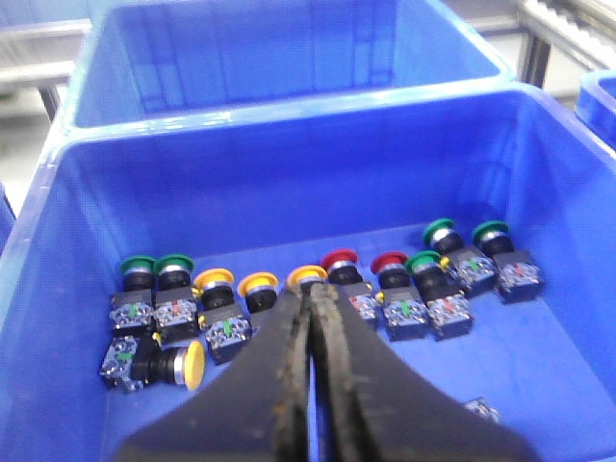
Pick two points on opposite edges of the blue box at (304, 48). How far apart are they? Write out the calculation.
Actual size ≈ 42.5 cm
Edge pixels: (75, 73), (475, 31)
Size in pixels = √((475 - 75)² + (73 - 31)²) = 402 px
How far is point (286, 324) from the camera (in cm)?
9.3
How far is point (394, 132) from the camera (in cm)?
43.5
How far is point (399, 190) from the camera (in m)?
0.48
